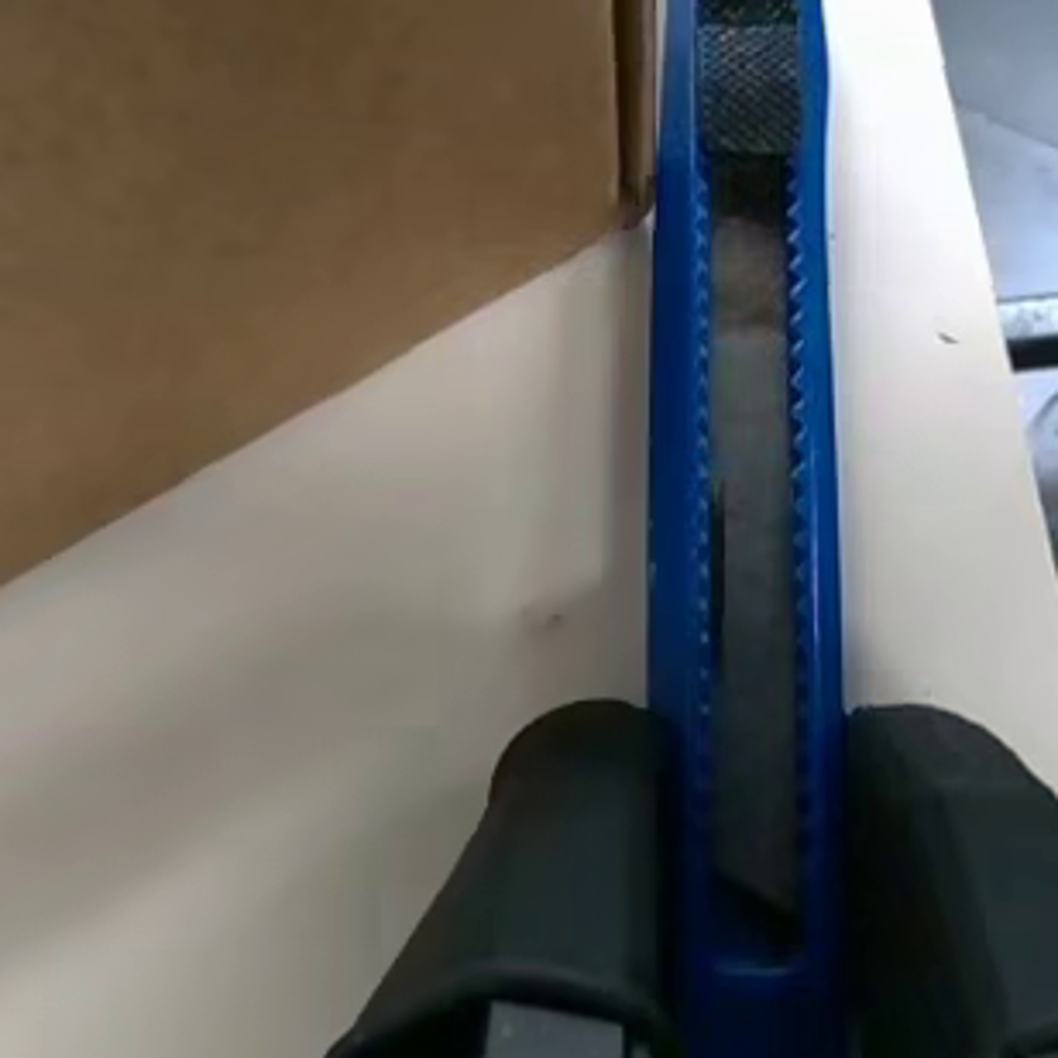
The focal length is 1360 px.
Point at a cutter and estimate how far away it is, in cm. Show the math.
Pixel: (729, 503)
Endpoints: (650, 507), (836, 502)
Span in the image = √((836 − 650)² + (507 − 502)²) = 186 px
True span ≈ 1.5 cm
Distance from the camera = focal length × true span / span in the image = 1360 × 1.5 / 186 = 11.0 cm
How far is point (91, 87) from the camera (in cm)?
7.9
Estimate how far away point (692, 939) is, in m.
0.092
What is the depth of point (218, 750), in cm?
10.7
